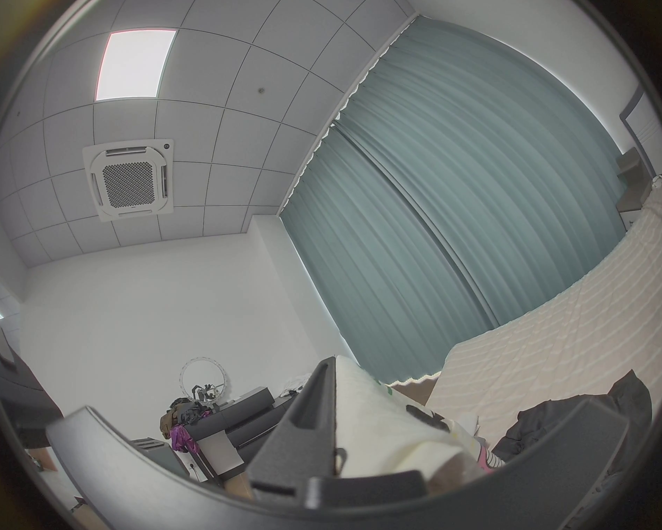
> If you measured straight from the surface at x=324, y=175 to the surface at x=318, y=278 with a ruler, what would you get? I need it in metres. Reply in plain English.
Measured point to point, the surface at x=324, y=175 and the surface at x=318, y=278 are 1.301 metres apart.
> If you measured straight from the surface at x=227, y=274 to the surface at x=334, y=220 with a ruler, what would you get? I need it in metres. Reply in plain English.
Measured point to point, the surface at x=227, y=274 and the surface at x=334, y=220 are 1.574 metres apart.
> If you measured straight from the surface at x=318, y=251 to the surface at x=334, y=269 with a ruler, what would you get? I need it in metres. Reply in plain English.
Measured point to point, the surface at x=318, y=251 and the surface at x=334, y=269 are 0.339 metres apart.
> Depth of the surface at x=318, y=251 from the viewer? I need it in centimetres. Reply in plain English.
The surface at x=318, y=251 lies at roughly 231.6 centimetres from the camera.
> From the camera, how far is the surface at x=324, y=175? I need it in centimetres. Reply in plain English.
Looking through the camera, the surface at x=324, y=175 is about 205.0 centimetres away.
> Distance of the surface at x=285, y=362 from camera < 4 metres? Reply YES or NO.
YES
